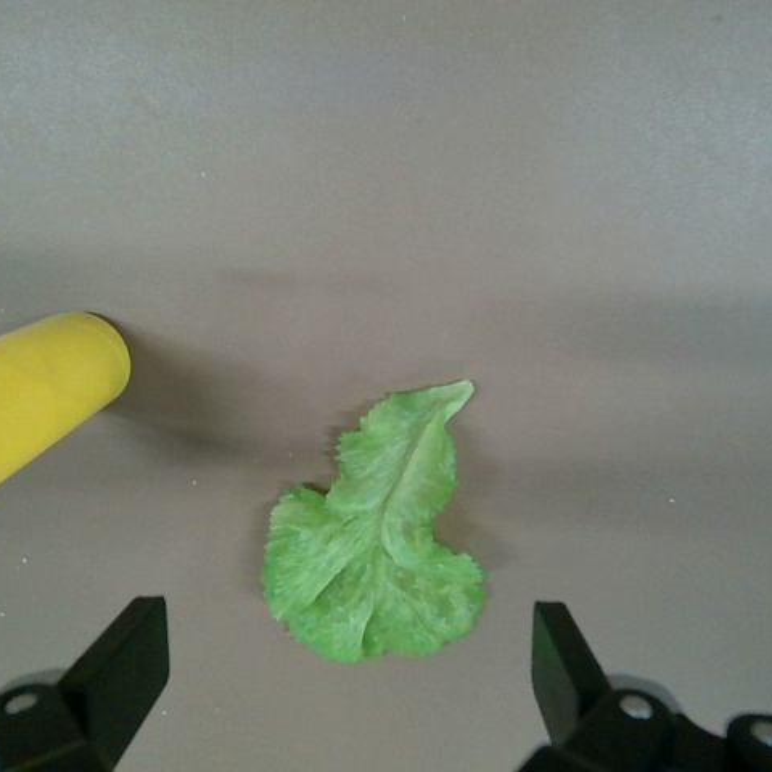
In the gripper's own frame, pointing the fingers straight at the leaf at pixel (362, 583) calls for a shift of 5 millimetres left and 60 millimetres down.
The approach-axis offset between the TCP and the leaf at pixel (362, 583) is 156 millimetres.
